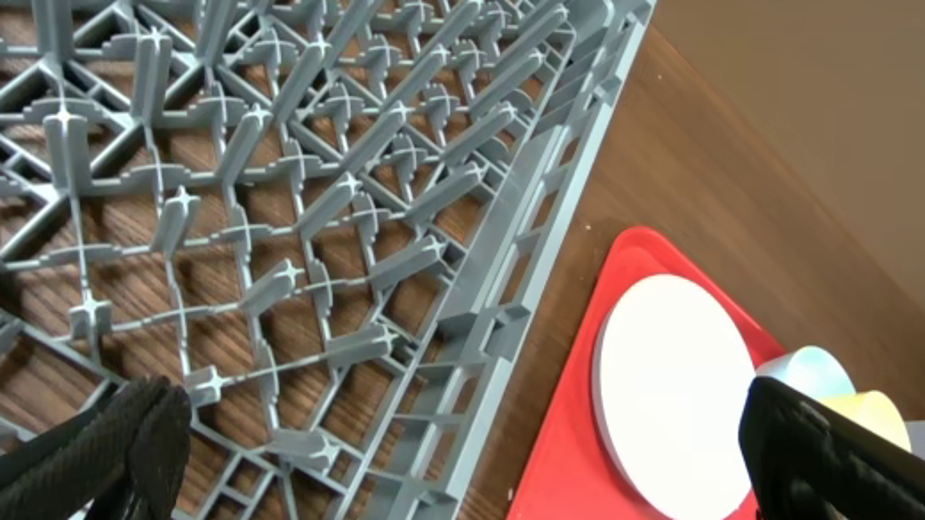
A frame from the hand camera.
How far off are the gripper fingertips from the red plastic serving tray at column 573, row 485 in inches?
Answer:
13.6 inches
